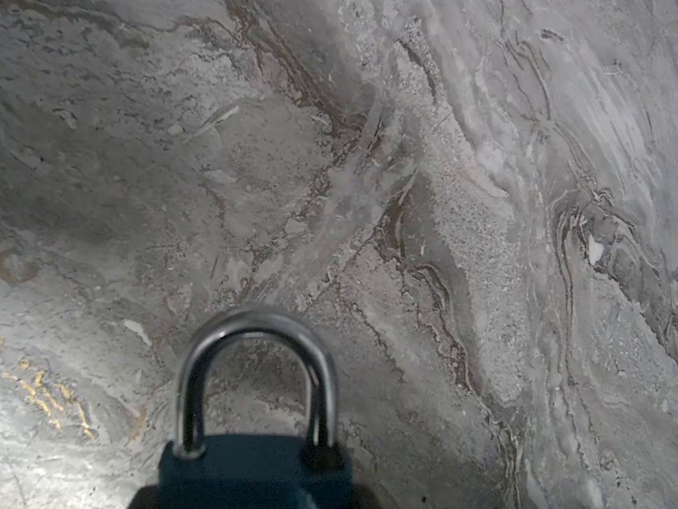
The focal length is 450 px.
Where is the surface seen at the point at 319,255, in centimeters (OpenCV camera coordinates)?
(-1.2, 0.0, 22.1)

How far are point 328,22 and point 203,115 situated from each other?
0.258 ft

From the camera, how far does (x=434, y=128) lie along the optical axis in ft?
0.862

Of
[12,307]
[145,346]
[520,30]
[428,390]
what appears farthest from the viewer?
[520,30]

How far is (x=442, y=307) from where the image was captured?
27.5cm

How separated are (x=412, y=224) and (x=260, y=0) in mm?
131

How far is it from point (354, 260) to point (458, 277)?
0.078m

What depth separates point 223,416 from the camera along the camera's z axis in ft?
0.640

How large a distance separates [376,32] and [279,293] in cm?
13.2

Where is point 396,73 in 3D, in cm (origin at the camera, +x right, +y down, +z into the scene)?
(2.7, -8.9, 24.4)

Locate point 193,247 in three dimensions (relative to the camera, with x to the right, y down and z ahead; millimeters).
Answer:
(-63, -3, 182)

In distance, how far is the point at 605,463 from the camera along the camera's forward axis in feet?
1.301

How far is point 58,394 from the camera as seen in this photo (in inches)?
6.01

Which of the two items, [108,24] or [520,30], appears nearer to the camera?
[108,24]

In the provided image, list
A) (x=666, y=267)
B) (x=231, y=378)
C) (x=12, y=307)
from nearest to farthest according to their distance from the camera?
1. (x=12, y=307)
2. (x=231, y=378)
3. (x=666, y=267)

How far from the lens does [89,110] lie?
0.506 ft

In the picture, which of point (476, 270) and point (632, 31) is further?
point (632, 31)

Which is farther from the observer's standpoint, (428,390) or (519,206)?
(519,206)

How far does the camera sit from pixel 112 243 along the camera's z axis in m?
0.162

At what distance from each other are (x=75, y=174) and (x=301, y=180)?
0.100 metres

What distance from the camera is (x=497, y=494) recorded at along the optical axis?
318 millimetres

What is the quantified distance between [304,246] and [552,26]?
0.227 m

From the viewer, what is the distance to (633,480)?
424 mm
